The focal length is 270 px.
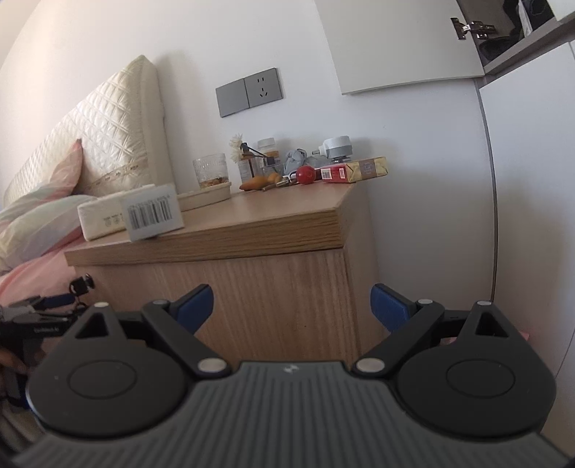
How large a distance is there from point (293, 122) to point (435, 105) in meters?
0.332

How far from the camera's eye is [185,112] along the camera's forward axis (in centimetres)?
66.2

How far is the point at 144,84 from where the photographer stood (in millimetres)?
593

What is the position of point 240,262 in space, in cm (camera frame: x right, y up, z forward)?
(-3.4, -2.1, 19.5)

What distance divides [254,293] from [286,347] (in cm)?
5.4

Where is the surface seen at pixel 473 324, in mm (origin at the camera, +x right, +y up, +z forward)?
(58, -29, 66)

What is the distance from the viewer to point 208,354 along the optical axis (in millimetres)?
63

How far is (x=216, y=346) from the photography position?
23.6 cm

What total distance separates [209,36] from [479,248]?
0.899m

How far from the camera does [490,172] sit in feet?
1.585

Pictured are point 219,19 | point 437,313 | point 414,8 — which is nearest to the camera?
point 437,313

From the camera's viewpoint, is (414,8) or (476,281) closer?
(414,8)

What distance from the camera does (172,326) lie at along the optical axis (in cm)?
7.5

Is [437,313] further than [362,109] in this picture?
No

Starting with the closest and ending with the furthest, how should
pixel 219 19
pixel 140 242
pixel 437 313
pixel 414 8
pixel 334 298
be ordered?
1. pixel 437 313
2. pixel 334 298
3. pixel 140 242
4. pixel 414 8
5. pixel 219 19

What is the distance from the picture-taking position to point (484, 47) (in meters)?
0.353

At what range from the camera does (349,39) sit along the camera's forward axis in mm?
475

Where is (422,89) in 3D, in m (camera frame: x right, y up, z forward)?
(0.298, 0.316, 0.480)

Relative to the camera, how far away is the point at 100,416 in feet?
0.110

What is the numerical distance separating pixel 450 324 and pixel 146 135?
0.745 metres

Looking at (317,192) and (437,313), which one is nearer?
(437,313)

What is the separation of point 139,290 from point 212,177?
0.361 m

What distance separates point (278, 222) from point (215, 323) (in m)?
0.117
